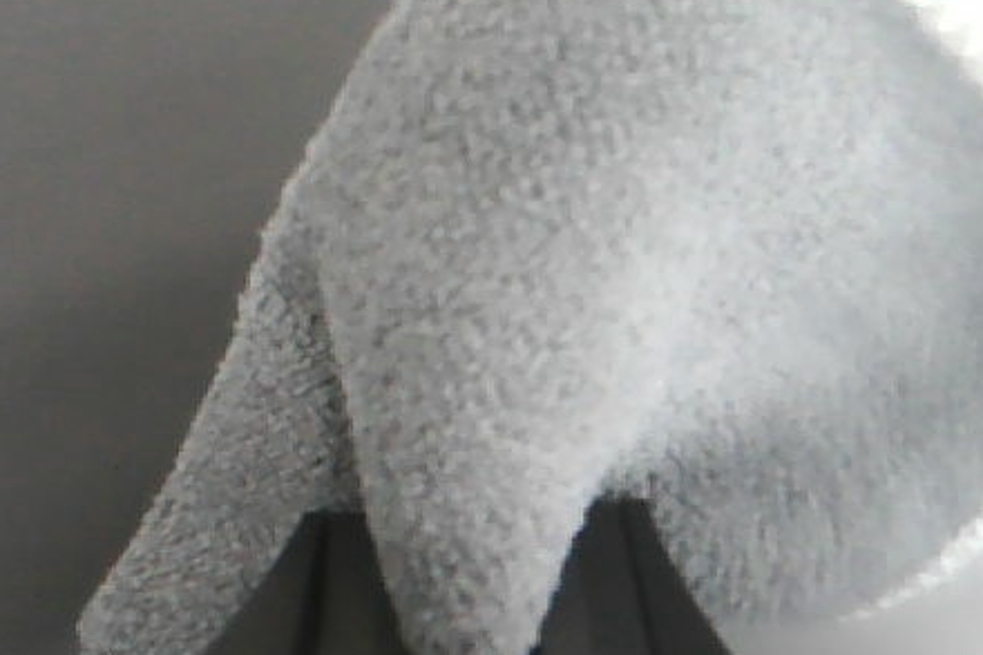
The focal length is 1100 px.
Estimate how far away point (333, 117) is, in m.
0.12
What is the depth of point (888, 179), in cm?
12.2
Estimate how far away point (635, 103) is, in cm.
10.4
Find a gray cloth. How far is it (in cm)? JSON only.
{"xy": [655, 217], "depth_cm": 10.8}
